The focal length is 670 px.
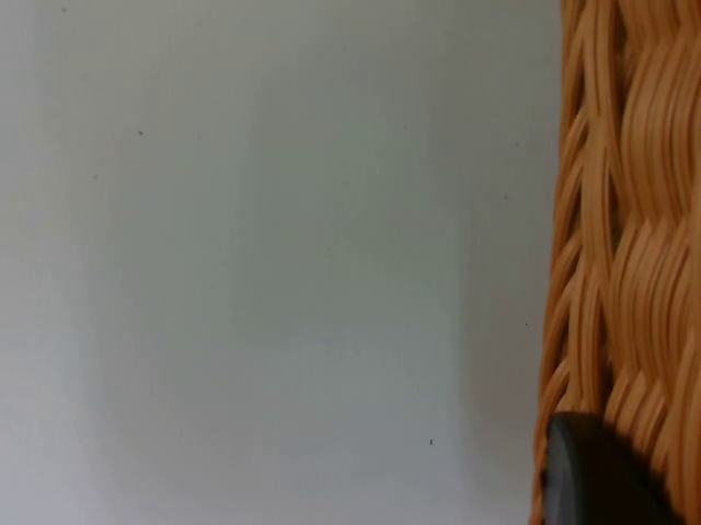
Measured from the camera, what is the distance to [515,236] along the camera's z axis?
0.936 feet

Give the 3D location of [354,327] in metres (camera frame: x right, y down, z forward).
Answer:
(0.000, 0.021, 0.259)

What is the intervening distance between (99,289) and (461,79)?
0.16 metres

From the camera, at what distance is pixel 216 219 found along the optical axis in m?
0.23

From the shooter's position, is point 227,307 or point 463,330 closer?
point 227,307

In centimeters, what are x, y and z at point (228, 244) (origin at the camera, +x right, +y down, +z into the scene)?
(-4.5, -1.1, 23.7)

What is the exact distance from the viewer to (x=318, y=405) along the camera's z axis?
0.26m

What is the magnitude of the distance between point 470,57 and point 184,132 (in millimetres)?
118

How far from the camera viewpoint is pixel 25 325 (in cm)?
21.3

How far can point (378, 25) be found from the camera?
0.25m

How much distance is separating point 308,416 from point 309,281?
0.05 metres

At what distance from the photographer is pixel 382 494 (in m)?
0.27

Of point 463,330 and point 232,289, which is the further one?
point 463,330

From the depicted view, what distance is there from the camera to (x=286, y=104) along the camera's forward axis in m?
0.24

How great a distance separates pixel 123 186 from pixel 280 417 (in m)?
0.10

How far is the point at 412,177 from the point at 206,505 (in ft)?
0.47

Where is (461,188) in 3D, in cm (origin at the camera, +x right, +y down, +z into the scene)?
(4.3, -3.5, 27.3)

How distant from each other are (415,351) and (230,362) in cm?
7.5

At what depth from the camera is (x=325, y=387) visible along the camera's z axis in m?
0.26

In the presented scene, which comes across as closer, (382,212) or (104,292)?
(104,292)

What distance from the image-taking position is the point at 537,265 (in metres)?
0.29
